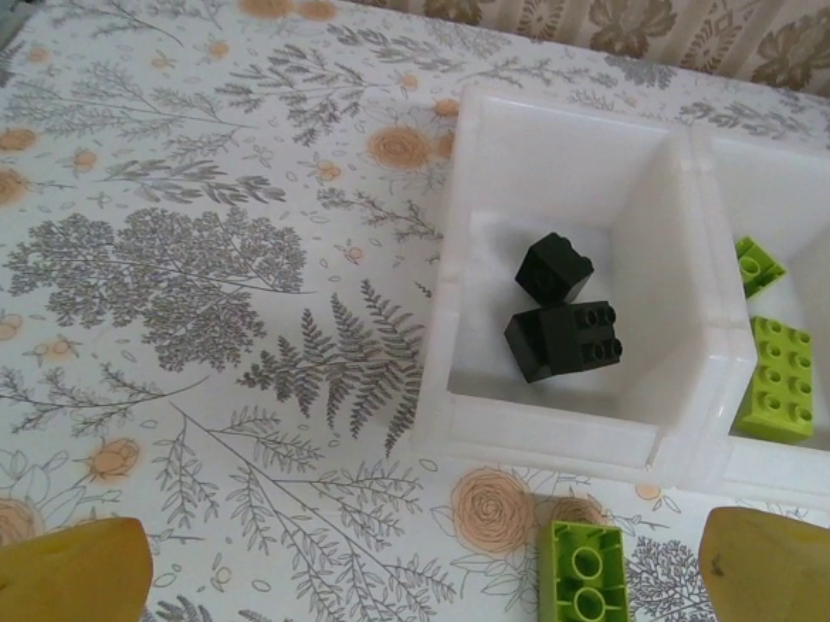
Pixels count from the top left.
If a laser dot intended for the black lego cube @ [555, 273] fell on the lime green brick @ [759, 270], would the dot be off to the left or right of where it should be?
Answer: right
If one sentence says the lime green brick @ [759, 270] is not left of centre and another says the lime green brick @ [759, 270] is not right of centre, which sentence is wrong, the second or the first?
Answer: the second
In the camera view, which side of the black lego cube @ [555, 273], right or left, faces toward the gripper?
Answer: left
